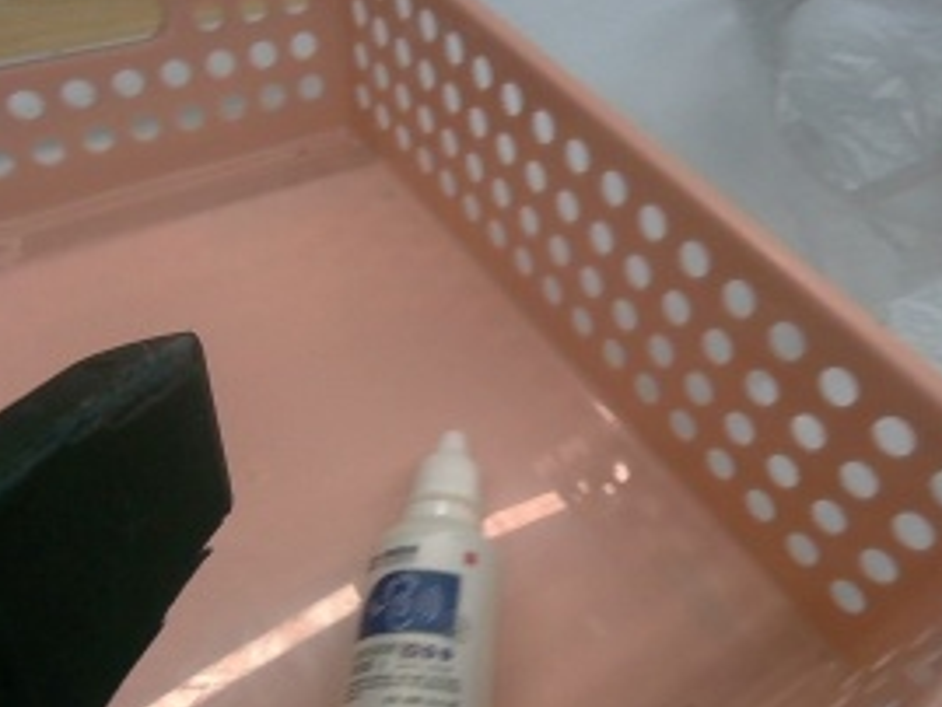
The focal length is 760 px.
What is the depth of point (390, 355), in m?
0.236
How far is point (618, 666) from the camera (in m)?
0.188
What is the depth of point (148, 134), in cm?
25.6
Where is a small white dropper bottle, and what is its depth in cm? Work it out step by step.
Pixel: (418, 631)
Endpoints: (363, 606), (493, 615)
Apparent size = √((493 - 363)² + (615 - 606)²) = 130 px
Actual size ≈ 2.7 cm
Distance = focal length · actual size / apparent size = 760 · 2.7 / 130 = 15.8 cm
